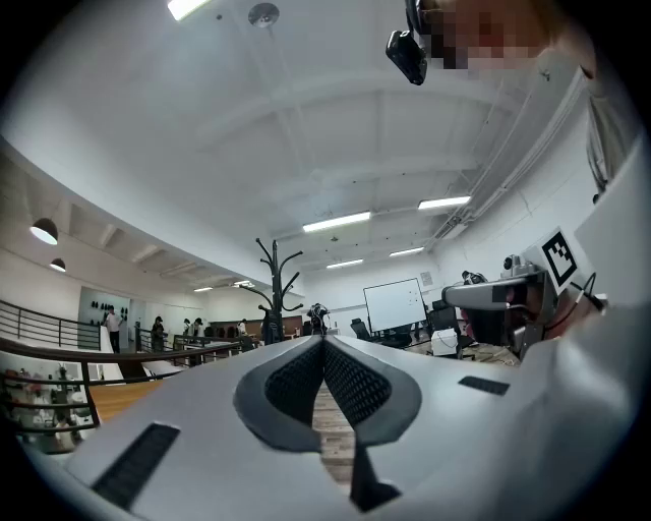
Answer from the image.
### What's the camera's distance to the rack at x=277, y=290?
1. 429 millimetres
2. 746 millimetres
2.

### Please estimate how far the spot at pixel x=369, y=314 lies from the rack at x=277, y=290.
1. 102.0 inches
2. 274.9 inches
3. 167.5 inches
1.

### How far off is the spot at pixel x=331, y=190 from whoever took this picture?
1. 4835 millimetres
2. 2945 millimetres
2.

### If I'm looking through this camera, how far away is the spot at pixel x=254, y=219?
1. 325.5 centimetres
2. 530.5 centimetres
1.

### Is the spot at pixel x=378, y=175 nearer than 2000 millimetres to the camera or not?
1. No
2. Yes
1.

